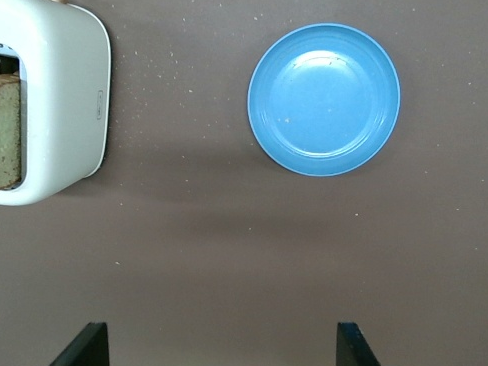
To back away from the blue plate at (323, 102), should the gripper move toward the right or left side of the image?
Left

Where should a text box go to avoid covering the blue plate at (323, 102), left or right?
Left

